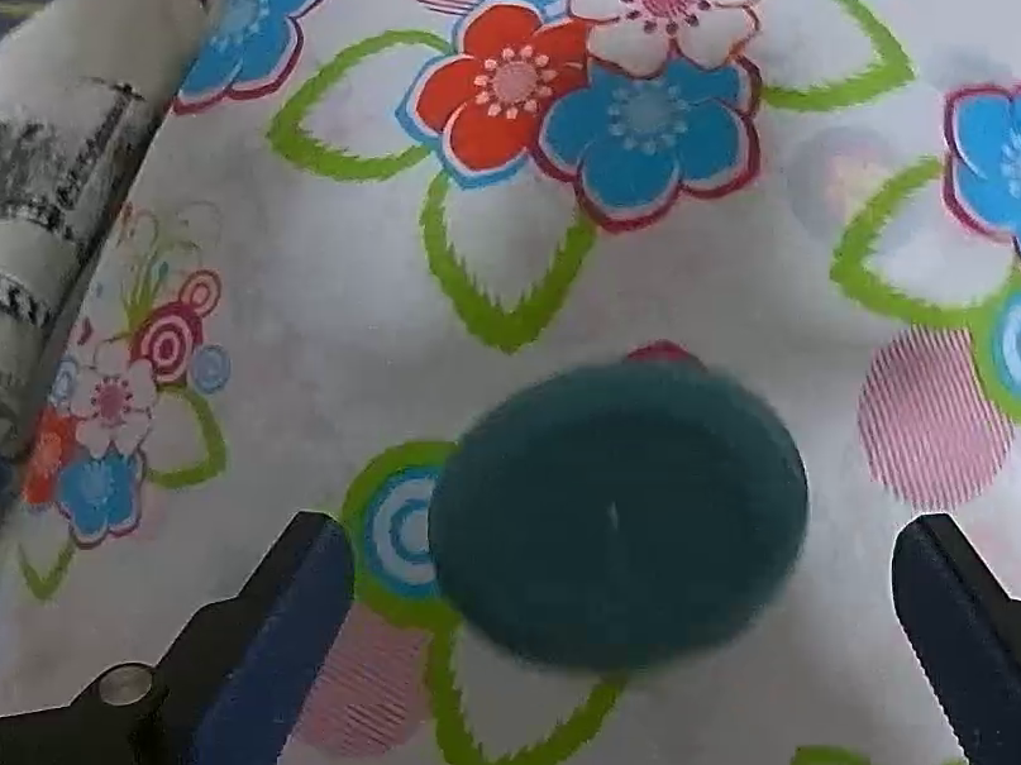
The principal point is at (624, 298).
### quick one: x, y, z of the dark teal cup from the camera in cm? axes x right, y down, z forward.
[0.0, 3.2, 11.9]

